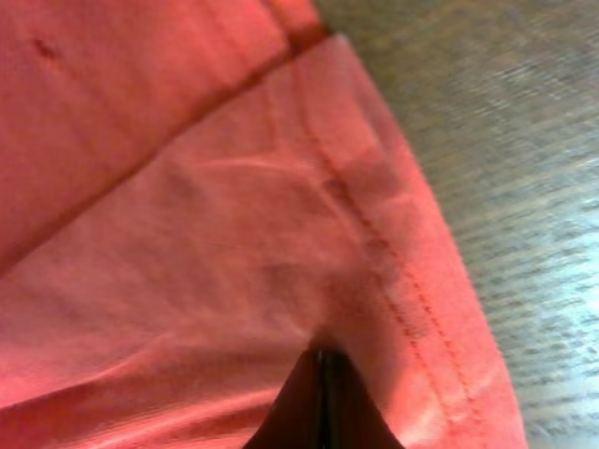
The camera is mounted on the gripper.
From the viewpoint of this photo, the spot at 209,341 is 4in away.
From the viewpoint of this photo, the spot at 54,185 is 4in away.
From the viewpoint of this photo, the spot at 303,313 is 4in away.
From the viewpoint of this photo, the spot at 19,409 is 5in away.
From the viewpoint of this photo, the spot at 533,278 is 3in away.
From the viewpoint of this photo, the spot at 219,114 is 3in away.
